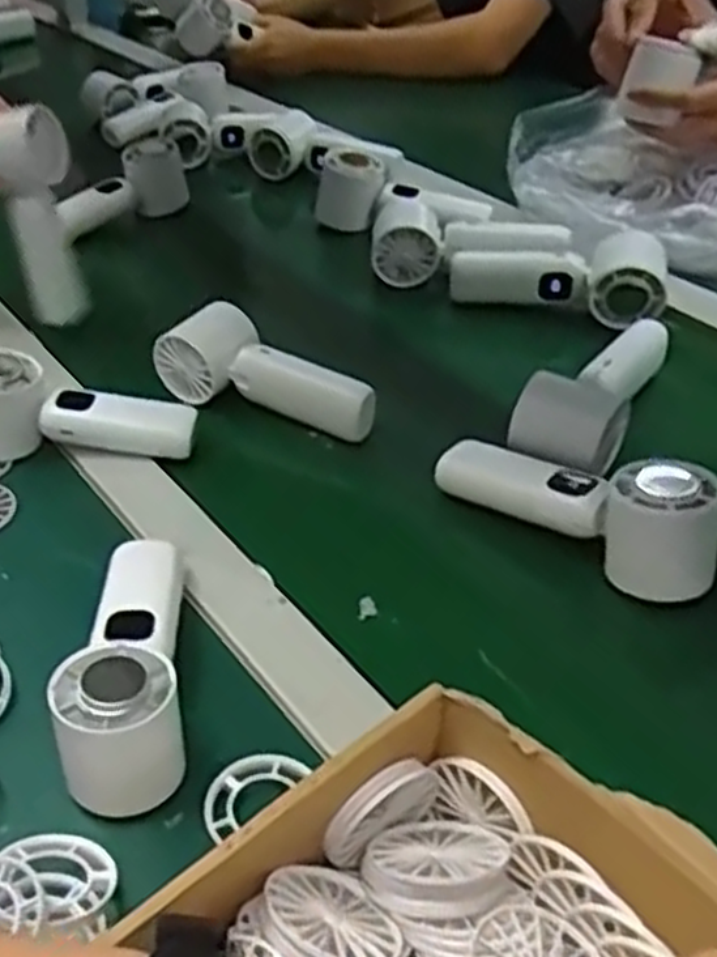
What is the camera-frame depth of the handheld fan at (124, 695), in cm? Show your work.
Edge pixels: (125, 541), (129, 818)
True size across the view ~ 13.1 cm
Size in pixels = sqrt((129 - 125)**2 + (818 - 541)**2) = 277 px
Focal length ~ 990 px
Distance = focal length * true size / size in pixels = 990 * 13.1 / 277 = 46.8 cm
